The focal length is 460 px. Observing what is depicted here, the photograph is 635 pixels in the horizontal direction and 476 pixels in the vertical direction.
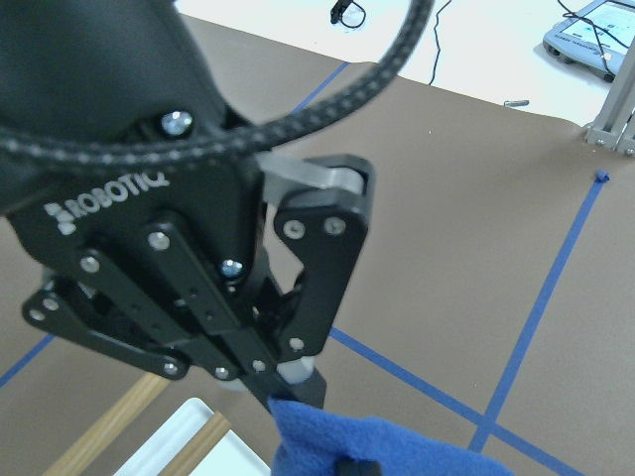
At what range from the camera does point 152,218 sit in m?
0.115

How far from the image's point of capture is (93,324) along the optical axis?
0.146m

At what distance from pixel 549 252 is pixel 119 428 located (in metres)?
0.422

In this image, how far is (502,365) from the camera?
1.338 feet

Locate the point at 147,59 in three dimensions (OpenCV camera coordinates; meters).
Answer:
(-0.036, -0.037, 0.097)

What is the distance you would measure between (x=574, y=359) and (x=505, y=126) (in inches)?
12.57

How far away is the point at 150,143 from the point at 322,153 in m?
0.522

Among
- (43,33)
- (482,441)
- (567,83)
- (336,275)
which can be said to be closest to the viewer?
(43,33)

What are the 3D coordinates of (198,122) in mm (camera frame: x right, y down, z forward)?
(-27, -26, 105)

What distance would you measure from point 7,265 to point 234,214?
551 millimetres

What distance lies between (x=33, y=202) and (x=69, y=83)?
0.037 meters

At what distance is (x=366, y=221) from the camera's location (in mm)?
110

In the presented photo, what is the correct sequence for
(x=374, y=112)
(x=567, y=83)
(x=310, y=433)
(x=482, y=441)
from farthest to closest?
(x=567, y=83) → (x=374, y=112) → (x=482, y=441) → (x=310, y=433)

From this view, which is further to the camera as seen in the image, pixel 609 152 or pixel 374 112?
pixel 374 112

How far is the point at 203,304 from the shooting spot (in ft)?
0.427

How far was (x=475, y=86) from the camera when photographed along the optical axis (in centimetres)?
82.0

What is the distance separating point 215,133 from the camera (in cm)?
10.8

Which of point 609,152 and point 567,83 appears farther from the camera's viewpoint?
point 567,83

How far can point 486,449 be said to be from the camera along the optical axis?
36.7cm

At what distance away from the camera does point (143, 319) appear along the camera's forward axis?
0.137 metres

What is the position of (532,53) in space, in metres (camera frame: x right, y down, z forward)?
(0.402, -0.346, 0.863)

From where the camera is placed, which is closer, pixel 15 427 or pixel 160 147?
pixel 160 147

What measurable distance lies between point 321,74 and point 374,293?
40.2cm
